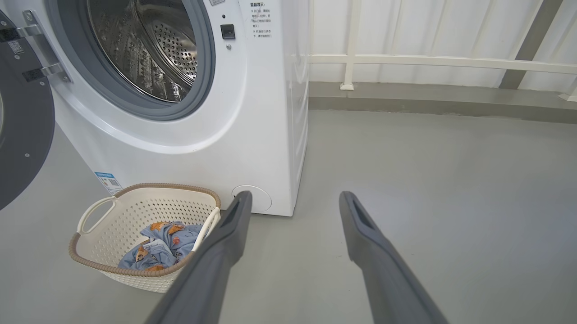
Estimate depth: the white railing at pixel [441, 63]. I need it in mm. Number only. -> 1004
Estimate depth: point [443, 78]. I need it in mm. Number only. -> 1152
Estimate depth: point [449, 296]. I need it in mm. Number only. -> 423
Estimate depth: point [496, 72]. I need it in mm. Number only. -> 1088
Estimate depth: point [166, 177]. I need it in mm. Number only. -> 558
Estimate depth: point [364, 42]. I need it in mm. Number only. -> 1067
